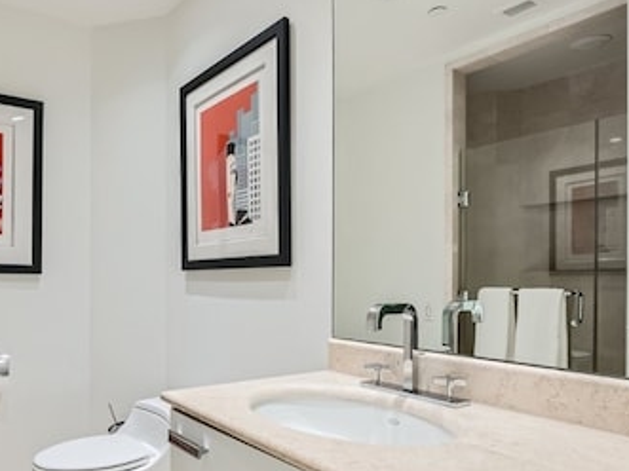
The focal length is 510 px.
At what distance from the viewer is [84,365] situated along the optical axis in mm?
2464

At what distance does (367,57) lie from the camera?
1711 millimetres

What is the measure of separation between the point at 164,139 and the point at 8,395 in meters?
1.50

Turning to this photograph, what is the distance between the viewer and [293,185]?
1.84 m

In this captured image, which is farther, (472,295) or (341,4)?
(341,4)

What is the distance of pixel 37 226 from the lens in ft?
7.60

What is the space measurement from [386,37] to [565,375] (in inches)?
42.2

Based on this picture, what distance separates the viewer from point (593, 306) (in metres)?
1.23

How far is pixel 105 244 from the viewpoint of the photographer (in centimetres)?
253

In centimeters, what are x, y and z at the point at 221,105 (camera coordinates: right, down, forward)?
(-40, -53, 211)

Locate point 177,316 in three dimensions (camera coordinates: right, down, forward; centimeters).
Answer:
(-66, 39, 233)

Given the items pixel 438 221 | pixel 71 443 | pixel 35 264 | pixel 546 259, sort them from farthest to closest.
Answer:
pixel 35 264
pixel 71 443
pixel 438 221
pixel 546 259

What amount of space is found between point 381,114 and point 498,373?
32.5 inches

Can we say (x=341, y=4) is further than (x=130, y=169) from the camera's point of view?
No

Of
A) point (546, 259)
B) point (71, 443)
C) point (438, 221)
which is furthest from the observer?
point (71, 443)

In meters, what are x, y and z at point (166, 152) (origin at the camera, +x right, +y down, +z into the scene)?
(-0.75, -0.41, 2.48)

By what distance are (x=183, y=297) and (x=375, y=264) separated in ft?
3.41

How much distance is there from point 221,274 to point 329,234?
593mm

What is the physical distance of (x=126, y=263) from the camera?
2499 millimetres

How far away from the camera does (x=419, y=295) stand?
1558 mm

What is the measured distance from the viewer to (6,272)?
221 centimetres

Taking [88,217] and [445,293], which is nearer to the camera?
[445,293]

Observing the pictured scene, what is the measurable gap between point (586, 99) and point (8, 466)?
2643mm
